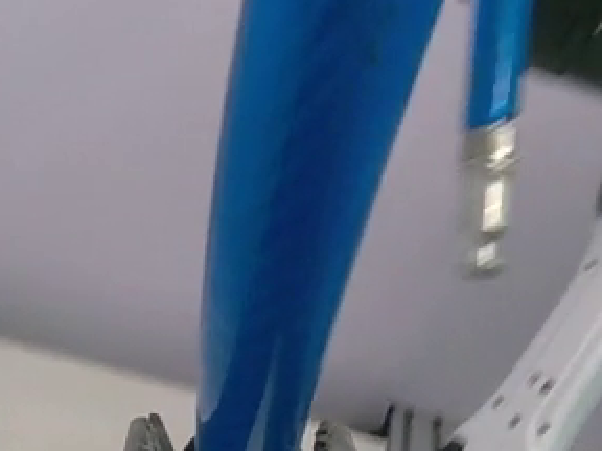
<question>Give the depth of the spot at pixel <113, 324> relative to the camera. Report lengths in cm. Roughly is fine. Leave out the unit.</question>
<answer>92</answer>
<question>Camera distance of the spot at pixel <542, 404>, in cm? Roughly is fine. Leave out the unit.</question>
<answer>54</answer>
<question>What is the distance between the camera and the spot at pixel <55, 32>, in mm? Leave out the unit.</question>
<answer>841</answer>
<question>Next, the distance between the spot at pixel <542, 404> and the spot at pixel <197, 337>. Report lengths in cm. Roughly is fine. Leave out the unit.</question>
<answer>45</answer>
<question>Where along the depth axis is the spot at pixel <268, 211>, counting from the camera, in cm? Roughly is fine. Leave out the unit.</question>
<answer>9</answer>
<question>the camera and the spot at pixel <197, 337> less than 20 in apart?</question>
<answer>no</answer>
